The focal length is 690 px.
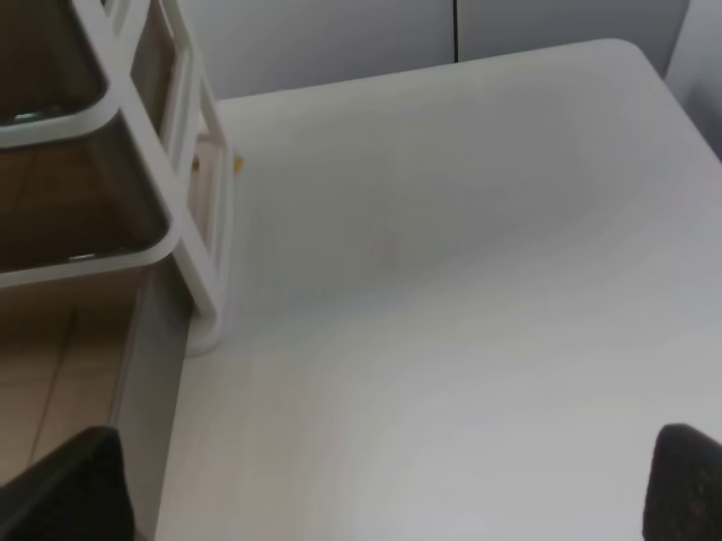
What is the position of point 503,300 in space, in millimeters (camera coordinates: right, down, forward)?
(94, 19, 462)

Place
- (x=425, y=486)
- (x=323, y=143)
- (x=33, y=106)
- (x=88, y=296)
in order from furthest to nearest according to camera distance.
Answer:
(x=323, y=143), (x=88, y=296), (x=425, y=486), (x=33, y=106)

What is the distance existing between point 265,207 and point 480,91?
0.223m

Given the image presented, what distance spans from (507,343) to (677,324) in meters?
0.108

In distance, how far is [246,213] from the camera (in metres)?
0.537

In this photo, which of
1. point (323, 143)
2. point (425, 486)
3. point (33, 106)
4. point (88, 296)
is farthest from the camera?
point (323, 143)

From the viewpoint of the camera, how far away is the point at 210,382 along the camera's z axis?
43.6 cm

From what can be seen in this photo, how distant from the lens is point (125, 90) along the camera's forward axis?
0.335 meters

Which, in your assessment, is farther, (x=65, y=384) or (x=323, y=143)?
(x=323, y=143)

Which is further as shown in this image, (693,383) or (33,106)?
(693,383)

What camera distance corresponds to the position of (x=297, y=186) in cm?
55.2

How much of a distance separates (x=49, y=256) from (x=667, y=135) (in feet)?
1.517

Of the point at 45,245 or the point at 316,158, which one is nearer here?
the point at 45,245

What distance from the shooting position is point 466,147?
1.857 feet

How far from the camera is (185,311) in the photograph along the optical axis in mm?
447

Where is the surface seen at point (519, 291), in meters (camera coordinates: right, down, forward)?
(0.106, 0.013, 0.465)

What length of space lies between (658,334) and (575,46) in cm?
32.4

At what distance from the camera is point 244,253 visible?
509 millimetres

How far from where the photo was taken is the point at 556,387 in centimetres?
41.7

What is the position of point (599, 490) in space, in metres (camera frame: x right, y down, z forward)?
(0.127, 0.118, 0.374)

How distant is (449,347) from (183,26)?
0.300m

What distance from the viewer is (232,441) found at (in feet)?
1.345

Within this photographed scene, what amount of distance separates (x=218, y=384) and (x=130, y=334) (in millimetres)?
92
